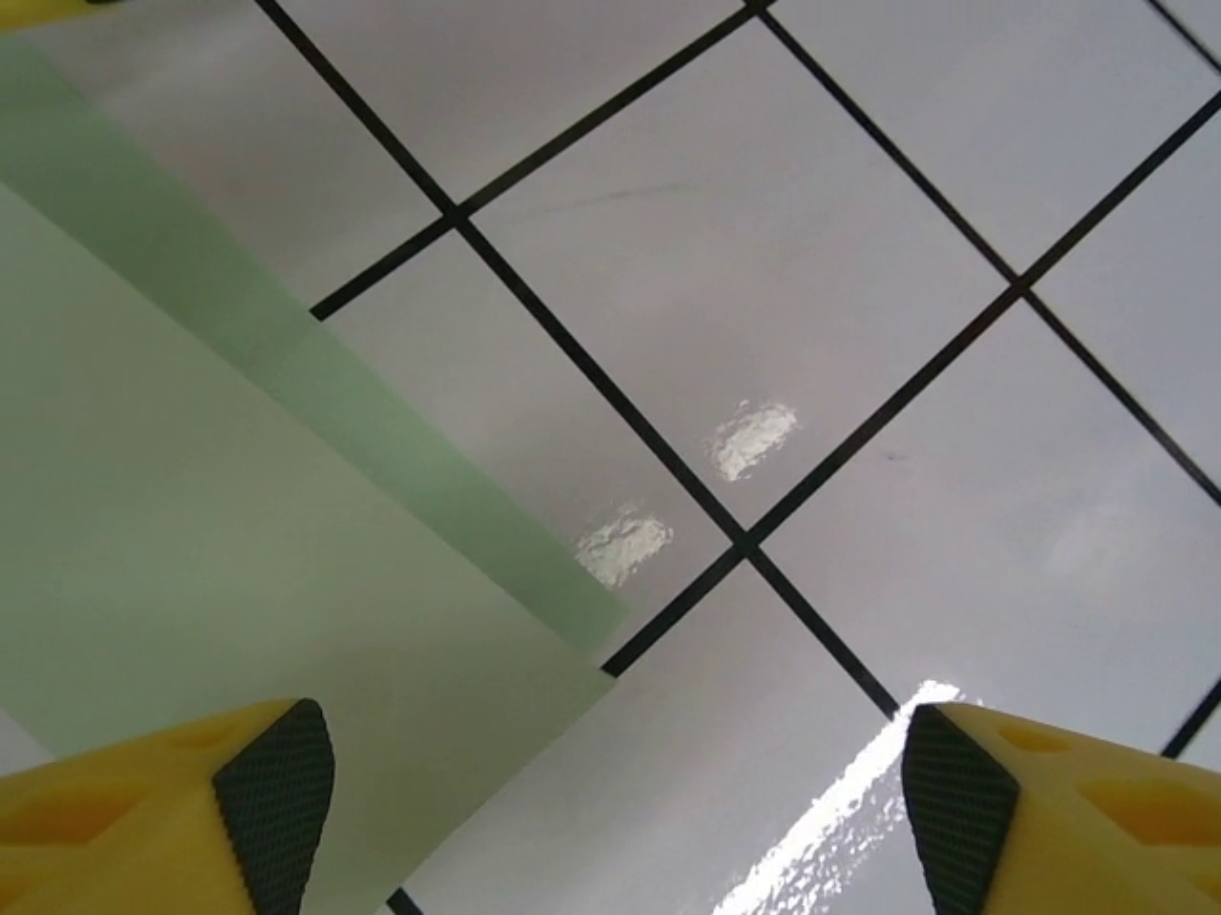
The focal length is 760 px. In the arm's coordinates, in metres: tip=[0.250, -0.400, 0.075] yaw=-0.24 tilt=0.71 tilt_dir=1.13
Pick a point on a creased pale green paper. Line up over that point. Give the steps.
Creased pale green paper: at (65, 157)
Where the gripper would land: (564, 699)
Offset right in the picture ≈ -0.112 m
Offset up in the picture ≈ 0.116 m
Picture right, in the arm's axes = (cos(yaw), sin(yaw)) = (cos(-0.24), sin(-0.24)) = (0.971, -0.238)
Picture up, in the arm's axes = (-sin(yaw), cos(yaw)) = (0.238, 0.971)
Move = offset right * picture right + offset up * picture up = -0.112 * (0.971, -0.238) + 0.116 * (0.238, 0.971) = (-0.081, 0.139) m
New position = tip + move = (0.250, -0.400) + (-0.081, 0.139) = (0.169, -0.261) m
Distance to move = sqrt((-0.081)^2 + 0.139^2) = 0.161 m
Lined up before the move (within 0.02 m)? 0.161 >= 0.02, so no
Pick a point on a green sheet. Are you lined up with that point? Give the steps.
Green sheet: at (201, 563)
Where the gripper would land: (564, 699)
Offset right in the picture ≈ -0.075 m
Offset up in the picture ≈ 0.027 m
Picture right, in the arm's axes = (cos(yaw), sin(yaw)) = (cos(-0.24), sin(-0.24)) = (0.971, -0.238)
Picture up, in the arm's axes = (-sin(yaw), cos(yaw)) = (0.238, 0.971)
Move = offset right * picture right + offset up * picture up = -0.075 * (0.971, -0.238) + 0.027 * (0.238, 0.971) = (-0.066, 0.044) m
New position = tip + move = (0.250, -0.400) + (-0.066, 0.044) = (0.184, -0.356) m
Distance to move = sqrt((-0.066)^2 + 0.044^2) = 0.079 m
Lined up (within 0.02 m)? 0.079 >= 0.02, so no
